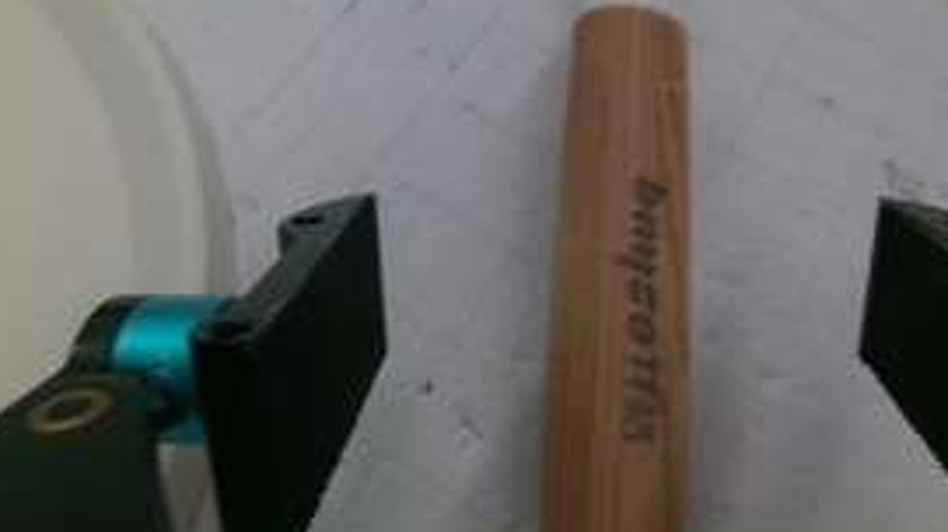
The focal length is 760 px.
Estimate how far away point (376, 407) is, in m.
0.13
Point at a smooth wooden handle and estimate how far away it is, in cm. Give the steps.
Location: (617, 299)
Edge pixels: (555, 314), (688, 317)
Apparent size = sqrt((688 - 555)**2 + (317 - 314)**2) = 133 px
Actual size ~ 2.1 cm
Distance = focal length * actual size / apparent size = 760 * 2.1 / 133 = 12.0 cm
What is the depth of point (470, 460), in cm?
12.5
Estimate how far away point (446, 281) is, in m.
0.14
